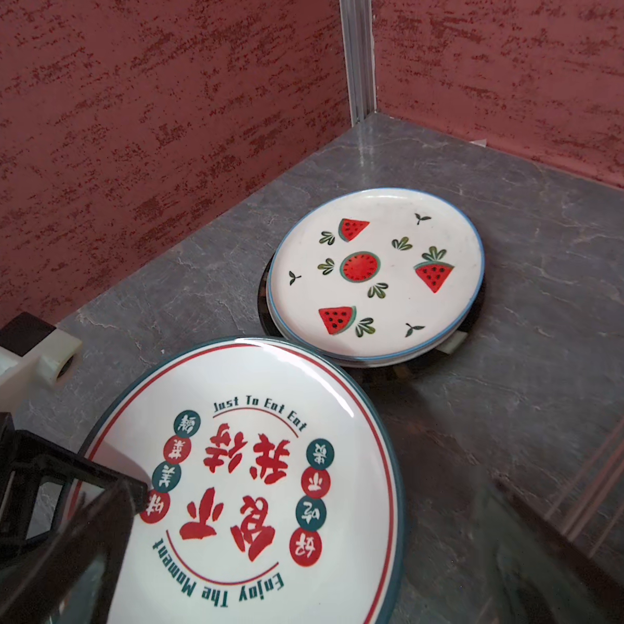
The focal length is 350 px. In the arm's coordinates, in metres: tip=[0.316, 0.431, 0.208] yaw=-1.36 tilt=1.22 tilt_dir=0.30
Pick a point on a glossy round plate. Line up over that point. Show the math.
Glossy round plate: pixel (378, 263)
Where the gripper would land: (358, 583)
Gap right in the image ~ 0.045 m
Gap up in the image ~ 0.246 m
Image right, in the arm's axes = (cos(yaw), sin(yaw)) = (cos(-1.36), sin(-1.36)) = (0.209, -0.978)
Image up, in the arm's axes = (-sin(yaw), cos(yaw)) = (0.978, 0.209)
Move = gap right * image right + gap up * image up = 0.045 * (0.209, -0.978) + 0.246 * (0.978, 0.209) = (0.250, 0.007) m
Target = tip + move = (0.316, 0.431) + (0.250, 0.007) = (0.566, 0.438) m
Length of the move = sqrt(0.250**2 + 0.007**2) = 0.250 m
Lined up already (within 0.02 m)? 0.250 >= 0.02, so no
